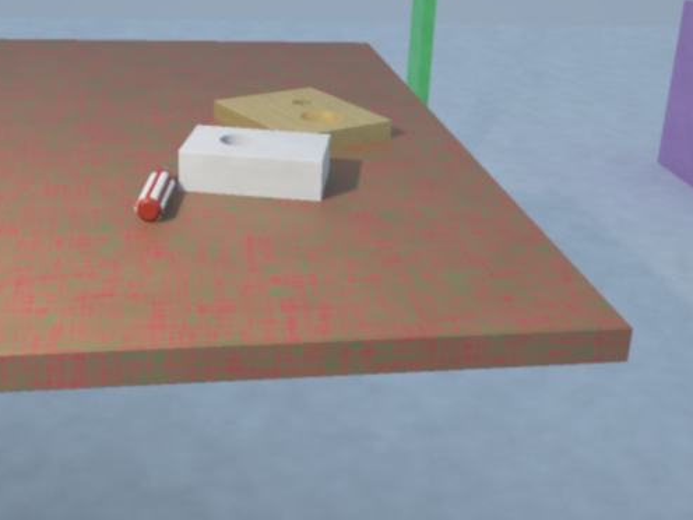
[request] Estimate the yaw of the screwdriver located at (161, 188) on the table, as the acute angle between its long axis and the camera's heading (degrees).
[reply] approximately 2°
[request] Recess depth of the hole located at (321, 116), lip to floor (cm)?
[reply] approximately 0.7 centimetres
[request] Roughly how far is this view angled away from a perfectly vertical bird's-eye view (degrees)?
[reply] approximately 66°
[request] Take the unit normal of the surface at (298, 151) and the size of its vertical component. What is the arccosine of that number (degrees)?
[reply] approximately 0°
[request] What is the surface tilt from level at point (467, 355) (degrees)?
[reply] approximately 90°
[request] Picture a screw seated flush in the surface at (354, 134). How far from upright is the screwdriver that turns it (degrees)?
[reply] approximately 89°
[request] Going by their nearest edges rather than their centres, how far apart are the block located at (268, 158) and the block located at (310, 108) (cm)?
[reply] approximately 3.7 centimetres
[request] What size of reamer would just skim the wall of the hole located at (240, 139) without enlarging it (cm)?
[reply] approximately 3.8 centimetres
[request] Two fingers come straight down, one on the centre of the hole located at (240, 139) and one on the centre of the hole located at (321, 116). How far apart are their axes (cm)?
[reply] approximately 16.5 centimetres
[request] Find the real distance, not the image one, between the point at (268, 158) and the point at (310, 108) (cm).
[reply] approximately 22.9 centimetres
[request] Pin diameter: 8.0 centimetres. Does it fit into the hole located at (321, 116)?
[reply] no
